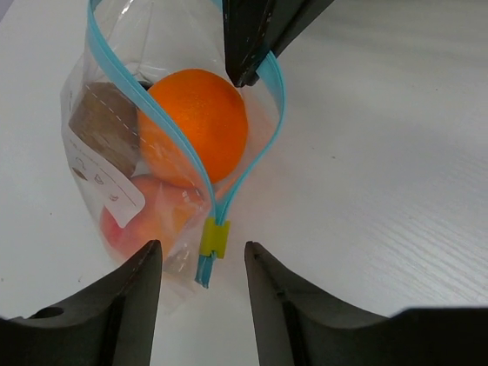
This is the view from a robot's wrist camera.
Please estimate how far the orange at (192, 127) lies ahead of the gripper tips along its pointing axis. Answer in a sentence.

To be level with the orange at (192, 127), the gripper must still advance 7.9 centimetres.

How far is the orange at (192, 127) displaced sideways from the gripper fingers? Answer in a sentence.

Lining my fingers up with the orange at (192, 127) takes a sideways move of 0.9 centimetres left.

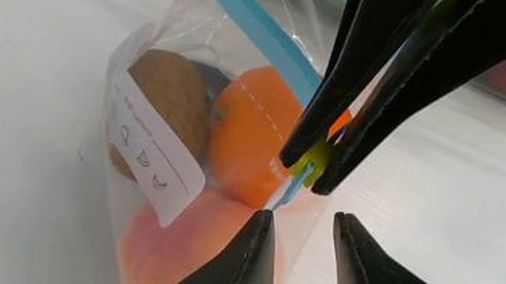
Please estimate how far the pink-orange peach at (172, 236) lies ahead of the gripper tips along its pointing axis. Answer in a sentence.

To be level with the pink-orange peach at (172, 236), the gripper must still advance 3.9 centimetres.

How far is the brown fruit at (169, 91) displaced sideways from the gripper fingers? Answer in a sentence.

Lining my fingers up with the brown fruit at (169, 91) takes a sideways move of 6.2 centimetres left.

